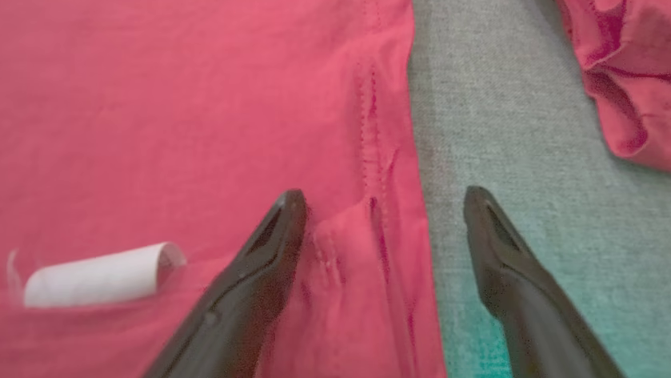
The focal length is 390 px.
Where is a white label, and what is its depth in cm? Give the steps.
Pixel: (97, 272)
Edge pixels: (96, 257), (100, 305)
Apparent span = √((100 − 96)² + (305 − 257)²) = 48 px
Actual span ≈ 1.0 cm
Distance from the camera = focal length × actual span / apparent span = 390 × 1.0 / 48 = 8.1 cm
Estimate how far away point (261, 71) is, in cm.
12.8
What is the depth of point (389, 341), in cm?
8.2
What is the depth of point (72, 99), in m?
0.120
